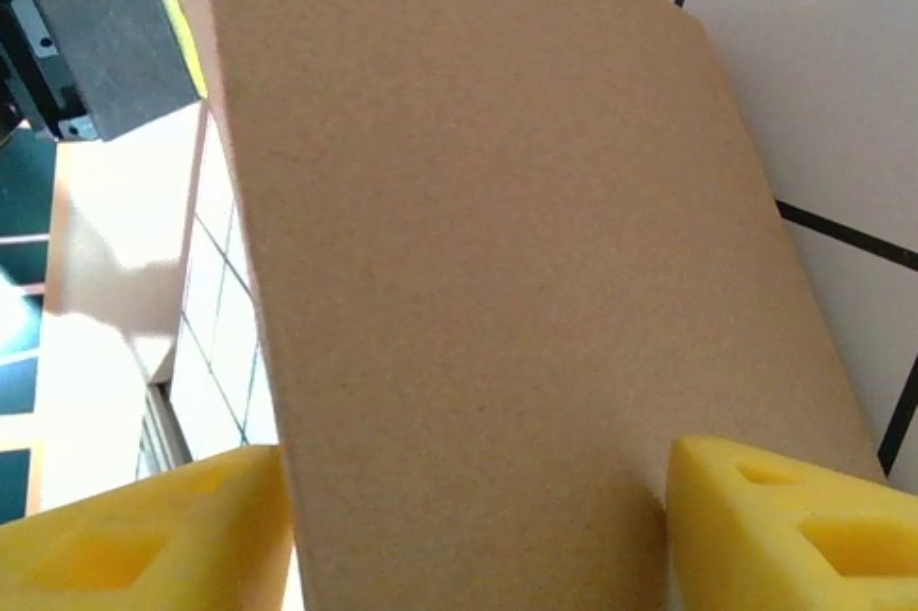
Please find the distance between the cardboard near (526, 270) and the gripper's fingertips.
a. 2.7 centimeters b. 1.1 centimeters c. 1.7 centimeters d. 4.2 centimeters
a
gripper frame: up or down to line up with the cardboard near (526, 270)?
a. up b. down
a
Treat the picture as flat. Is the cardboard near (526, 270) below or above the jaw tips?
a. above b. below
a
